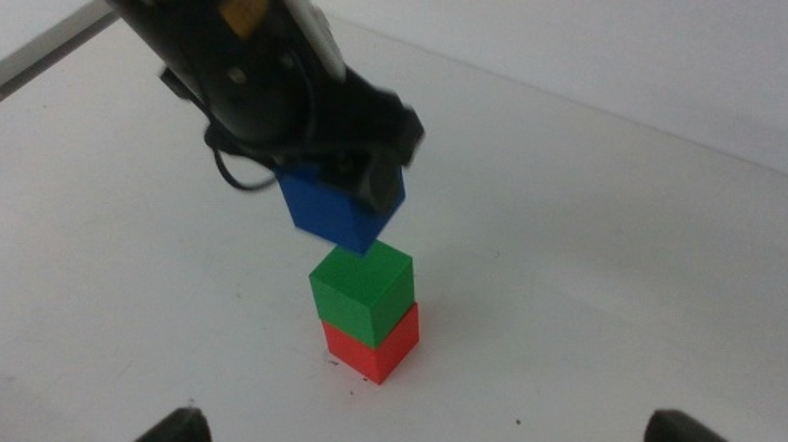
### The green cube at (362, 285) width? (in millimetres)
70mm

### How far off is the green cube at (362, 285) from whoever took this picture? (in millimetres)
456mm

